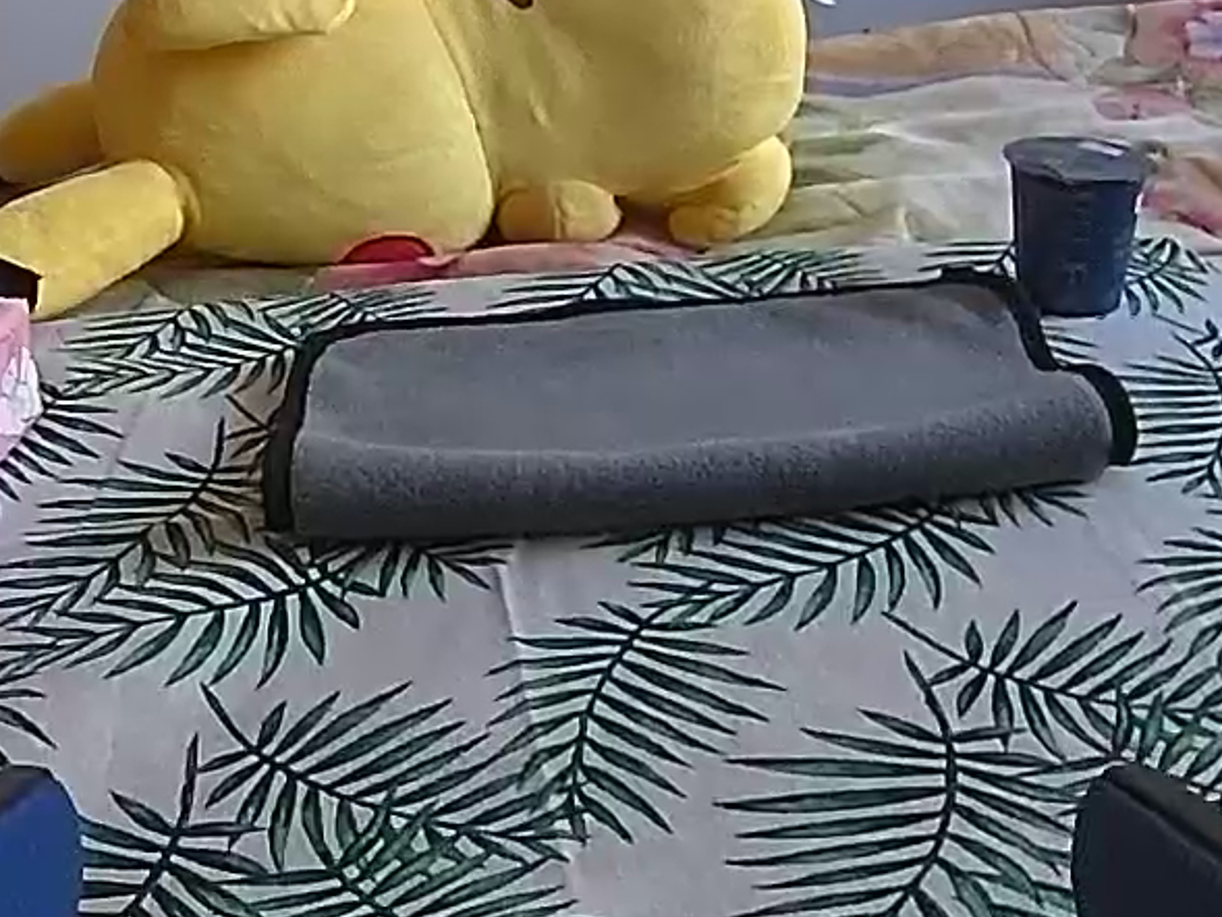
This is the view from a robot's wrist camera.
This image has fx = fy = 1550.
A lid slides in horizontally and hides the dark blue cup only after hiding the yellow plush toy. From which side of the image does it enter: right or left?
left
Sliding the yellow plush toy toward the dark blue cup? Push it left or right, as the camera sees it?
right
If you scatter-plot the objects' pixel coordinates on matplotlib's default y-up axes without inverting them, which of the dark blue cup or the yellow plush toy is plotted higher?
the dark blue cup
